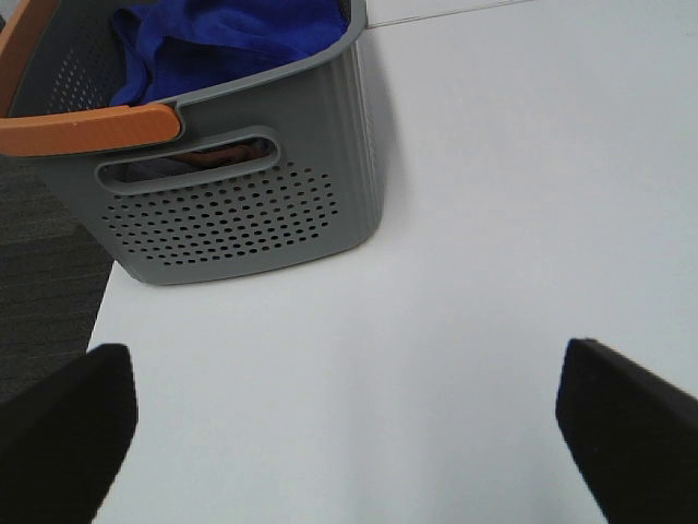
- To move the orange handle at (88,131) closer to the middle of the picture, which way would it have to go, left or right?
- Right
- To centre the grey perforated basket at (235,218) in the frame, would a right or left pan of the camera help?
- Left
